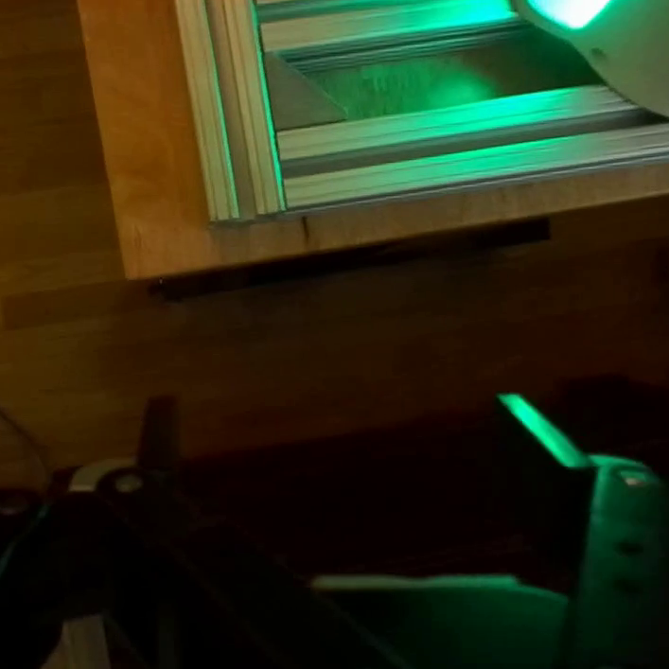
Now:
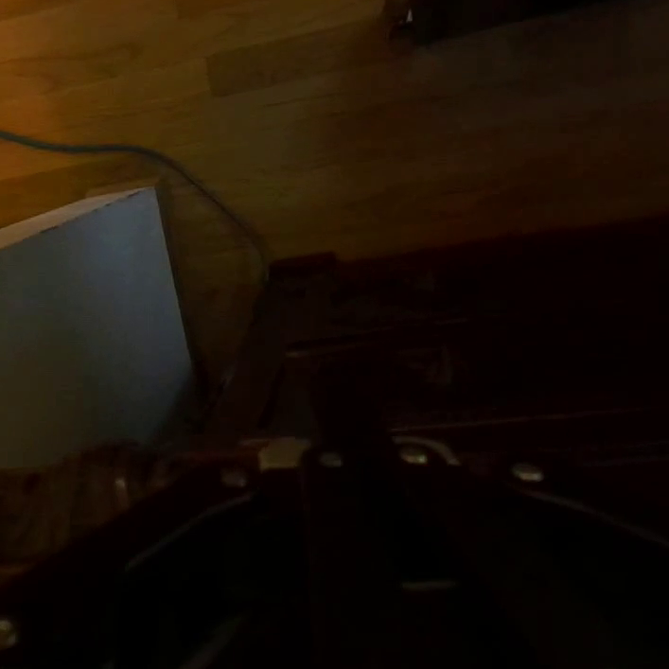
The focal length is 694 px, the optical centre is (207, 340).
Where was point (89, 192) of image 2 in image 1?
out of view
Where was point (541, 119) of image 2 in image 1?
[266, 358]
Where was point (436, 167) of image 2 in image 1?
[191, 392]
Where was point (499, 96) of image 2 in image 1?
[234, 340]
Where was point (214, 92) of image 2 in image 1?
[7, 325]
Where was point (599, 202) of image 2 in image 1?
[314, 421]
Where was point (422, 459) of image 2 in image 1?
on the gripper
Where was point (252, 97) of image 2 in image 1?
[40, 331]
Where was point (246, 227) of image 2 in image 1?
[32, 440]
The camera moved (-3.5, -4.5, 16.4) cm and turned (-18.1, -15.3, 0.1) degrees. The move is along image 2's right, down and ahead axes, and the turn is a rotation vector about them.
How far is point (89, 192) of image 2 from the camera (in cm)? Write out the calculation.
Same point in image 1: out of view, so can't triangulate
Estimated depth ≈ 111.9 cm
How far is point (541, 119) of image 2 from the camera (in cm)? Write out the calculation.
Same point in image 1: (266, 358)
Lens distortion: small
Without the rotation = (266, 358) rotated by (18.1, 15.3, -0.1) degrees = (471, 125)
Disparity in x = 471 − 541 = -70 px
Pixels from centre = 471 − 207 = 264 px
Depth = (focal length × move right − pixels from centre × move ahead) / disparity = (694 × (-3.5) − 264 × 16.4) / (-70) = (-2429 − 4329.6) / (-70) = -6758.6 / (-70) = 96.6 cm
